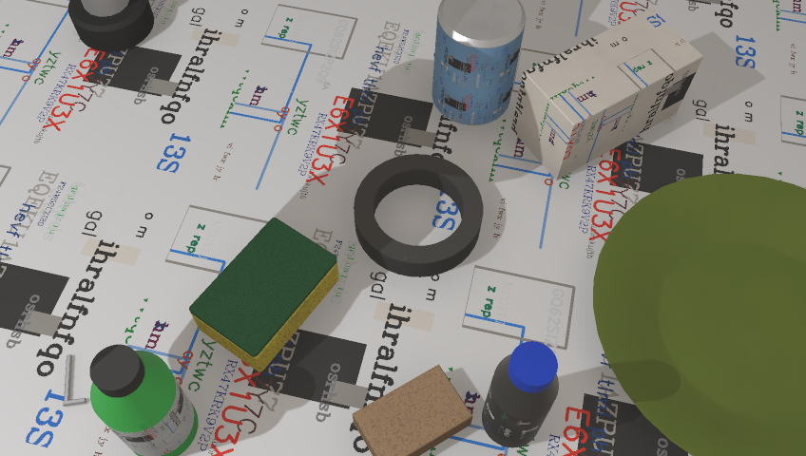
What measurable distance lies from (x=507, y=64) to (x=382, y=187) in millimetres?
149

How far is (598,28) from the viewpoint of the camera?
2.666ft

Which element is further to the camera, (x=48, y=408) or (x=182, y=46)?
(x=182, y=46)

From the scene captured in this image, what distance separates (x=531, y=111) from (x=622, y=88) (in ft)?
0.254

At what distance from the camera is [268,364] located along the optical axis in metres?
0.623

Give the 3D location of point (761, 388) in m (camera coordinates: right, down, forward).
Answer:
(0.275, 0.123, 0.614)

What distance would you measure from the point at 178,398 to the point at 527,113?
375 millimetres

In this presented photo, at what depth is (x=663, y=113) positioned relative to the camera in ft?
2.420

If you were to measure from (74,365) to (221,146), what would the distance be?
0.229m

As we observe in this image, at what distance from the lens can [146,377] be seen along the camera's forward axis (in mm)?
507

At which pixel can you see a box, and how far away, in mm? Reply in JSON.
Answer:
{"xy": [604, 92], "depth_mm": 665}

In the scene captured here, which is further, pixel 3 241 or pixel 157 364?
pixel 3 241

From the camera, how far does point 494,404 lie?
545mm

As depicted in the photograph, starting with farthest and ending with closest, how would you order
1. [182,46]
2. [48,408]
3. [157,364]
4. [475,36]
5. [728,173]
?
[182,46]
[728,173]
[475,36]
[48,408]
[157,364]

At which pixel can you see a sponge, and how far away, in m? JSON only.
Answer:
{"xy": [265, 294], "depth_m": 0.612}

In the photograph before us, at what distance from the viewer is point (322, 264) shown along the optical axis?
62.6 centimetres

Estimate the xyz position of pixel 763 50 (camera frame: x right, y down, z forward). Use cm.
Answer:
(36.0, -17.7, 80.0)

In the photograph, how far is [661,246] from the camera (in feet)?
2.202

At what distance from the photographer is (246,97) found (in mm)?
759
